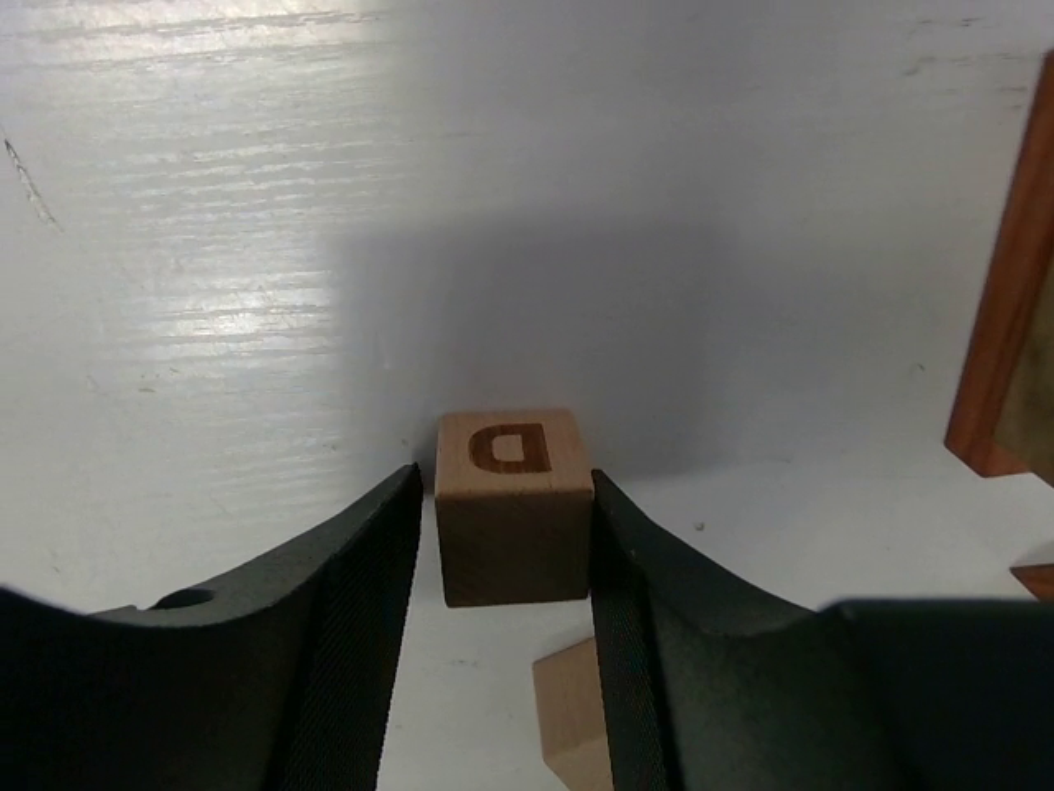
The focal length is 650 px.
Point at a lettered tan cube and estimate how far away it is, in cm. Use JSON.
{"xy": [514, 478], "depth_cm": 12.4}
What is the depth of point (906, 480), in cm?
16.6
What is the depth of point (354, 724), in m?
0.092
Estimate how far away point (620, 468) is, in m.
0.157
